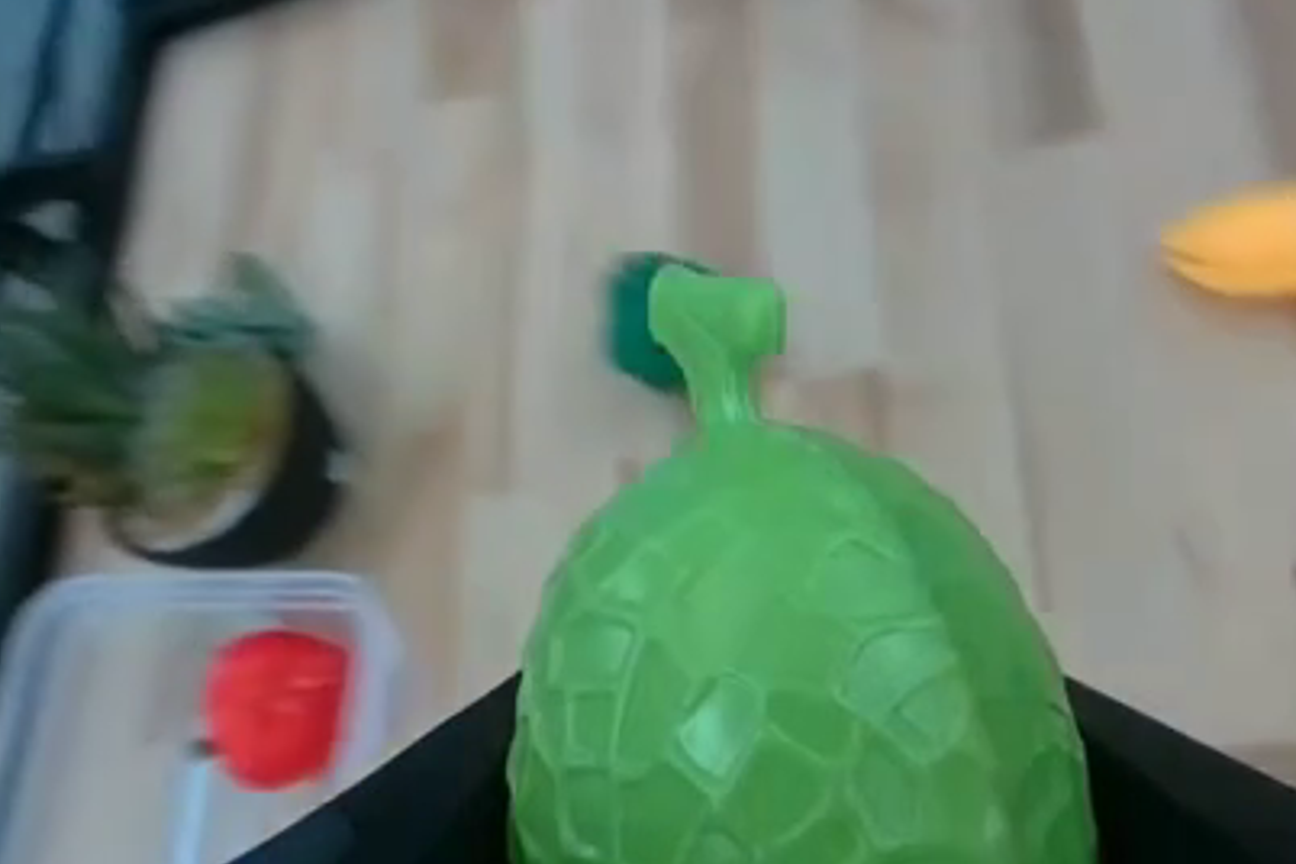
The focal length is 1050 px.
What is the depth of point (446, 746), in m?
0.087
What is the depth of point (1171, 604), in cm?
32.6
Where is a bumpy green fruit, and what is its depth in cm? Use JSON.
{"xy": [791, 788], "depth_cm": 6.9}
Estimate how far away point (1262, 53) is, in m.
0.375
